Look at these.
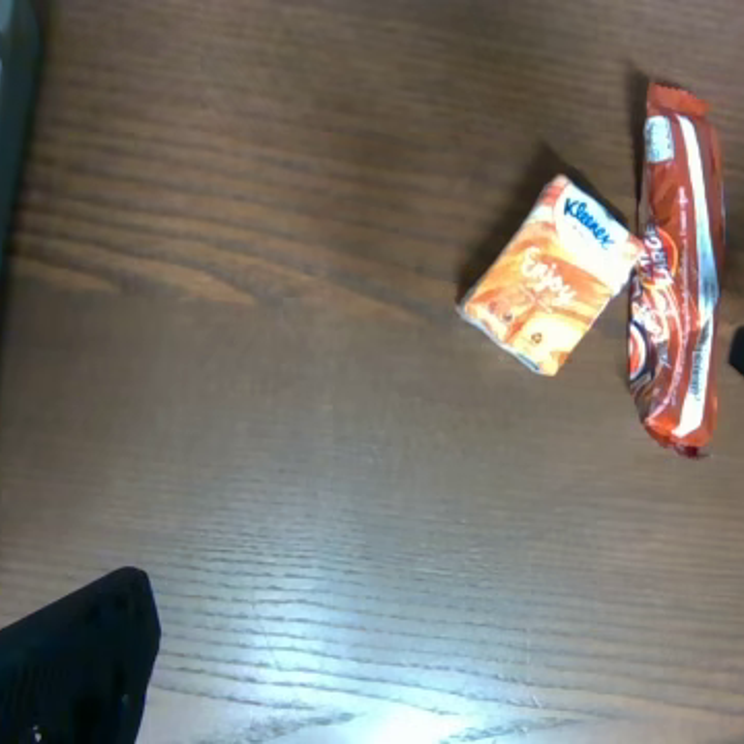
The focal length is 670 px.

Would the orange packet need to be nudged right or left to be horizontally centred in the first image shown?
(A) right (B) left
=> (B) left
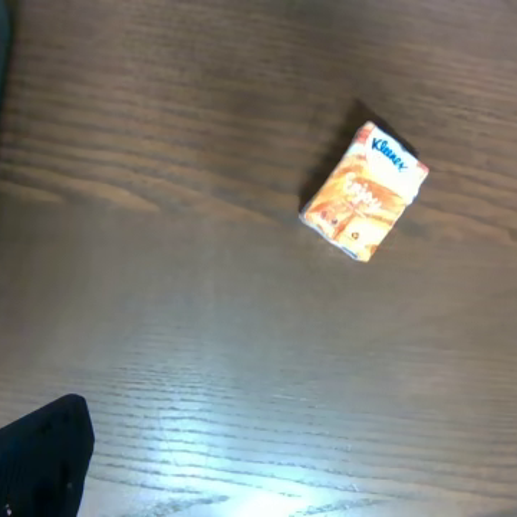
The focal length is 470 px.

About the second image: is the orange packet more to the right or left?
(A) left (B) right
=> (B) right
